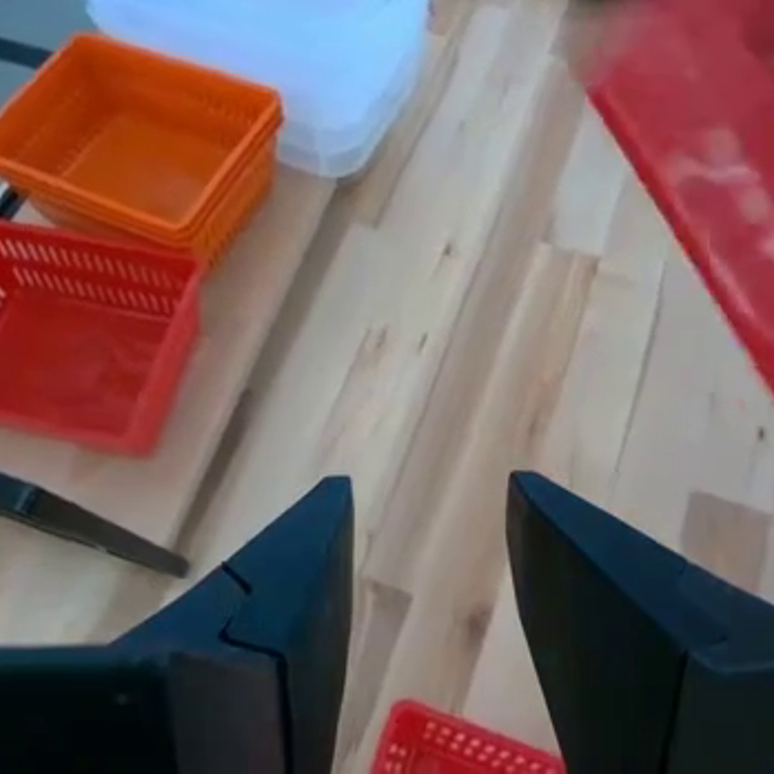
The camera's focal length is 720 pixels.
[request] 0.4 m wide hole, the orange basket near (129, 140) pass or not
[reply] Yep
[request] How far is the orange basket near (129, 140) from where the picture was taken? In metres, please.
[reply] Approx. 0.485 m
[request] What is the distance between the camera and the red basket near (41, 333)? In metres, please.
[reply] Approx. 0.449 m
